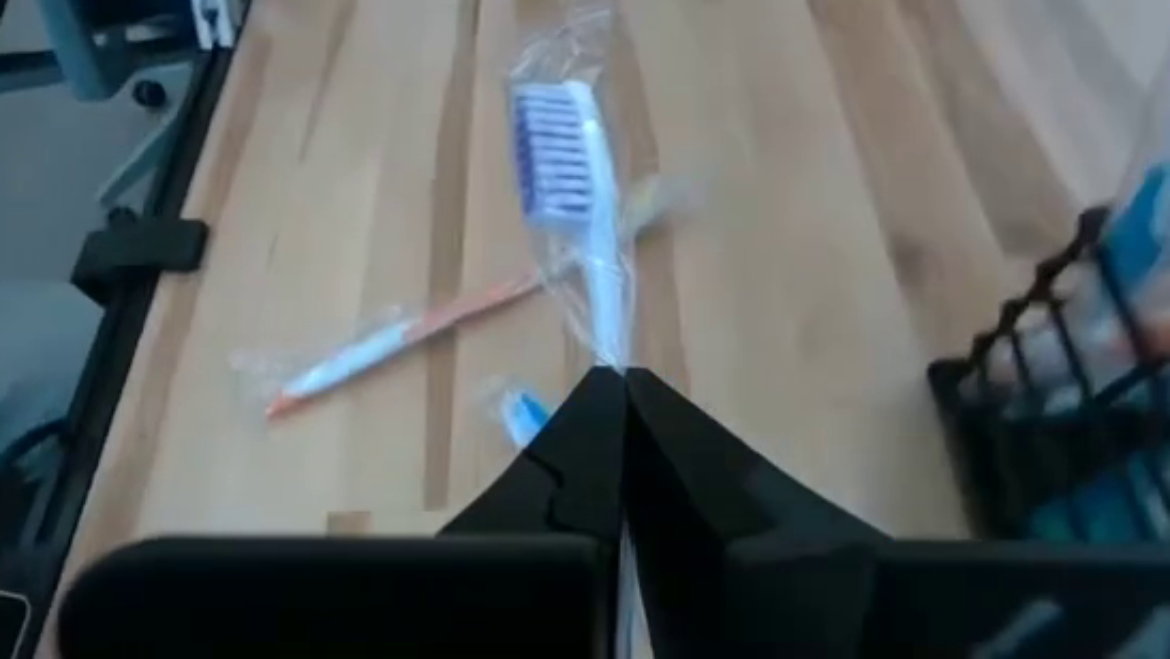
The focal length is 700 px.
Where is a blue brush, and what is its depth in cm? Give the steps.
Pixel: (565, 170)
Edge pixels: (542, 228), (616, 217)
Span in pixels = sqrt((616 - 542)^2 + (228 - 217)^2) = 75 px
Physical span ≈ 1.4 cm
Depth = focal length * physical span / span in pixels = 700 * 1.4 / 75 = 13.1 cm
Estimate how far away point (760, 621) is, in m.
0.05
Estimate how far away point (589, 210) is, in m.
0.13
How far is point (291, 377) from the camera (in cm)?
28.2
